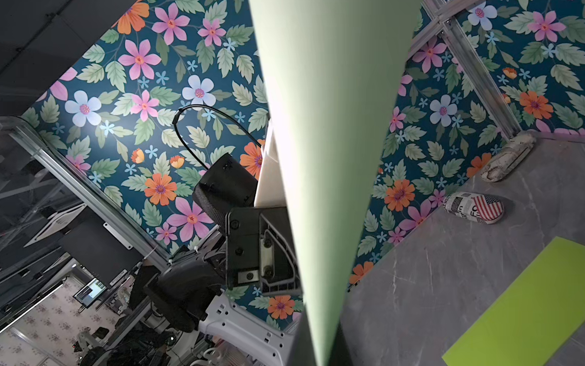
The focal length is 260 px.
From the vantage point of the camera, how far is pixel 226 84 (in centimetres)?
71.9

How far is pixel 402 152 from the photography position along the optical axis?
0.781m

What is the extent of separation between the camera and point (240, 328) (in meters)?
0.505

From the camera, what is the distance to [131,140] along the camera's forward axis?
0.747 meters

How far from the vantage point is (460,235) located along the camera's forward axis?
0.621 meters

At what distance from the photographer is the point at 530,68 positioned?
56.8 centimetres

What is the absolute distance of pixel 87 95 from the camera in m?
0.714

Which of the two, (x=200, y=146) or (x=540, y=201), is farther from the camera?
(x=200, y=146)

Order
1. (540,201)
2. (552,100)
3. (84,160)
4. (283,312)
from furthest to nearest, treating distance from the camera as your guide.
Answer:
(283,312) → (84,160) → (552,100) → (540,201)

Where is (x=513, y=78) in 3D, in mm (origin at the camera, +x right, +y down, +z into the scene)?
(584, -258, 625)

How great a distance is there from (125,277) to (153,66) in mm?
611

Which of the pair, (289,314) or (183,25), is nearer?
(183,25)

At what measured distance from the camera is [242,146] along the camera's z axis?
0.762 m

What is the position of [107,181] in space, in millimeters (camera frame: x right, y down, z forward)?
(-512, -8, 768)

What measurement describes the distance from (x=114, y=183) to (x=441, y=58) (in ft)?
3.265

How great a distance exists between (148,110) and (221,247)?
537 millimetres

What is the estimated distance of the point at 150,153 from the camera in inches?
29.80

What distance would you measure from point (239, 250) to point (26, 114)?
82.7 centimetres

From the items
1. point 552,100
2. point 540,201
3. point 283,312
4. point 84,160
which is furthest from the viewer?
point 283,312

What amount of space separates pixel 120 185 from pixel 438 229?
0.895m

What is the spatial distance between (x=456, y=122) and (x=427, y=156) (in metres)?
0.129

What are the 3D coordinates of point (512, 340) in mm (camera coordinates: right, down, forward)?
(356, 237, 406)

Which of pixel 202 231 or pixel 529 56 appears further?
pixel 202 231
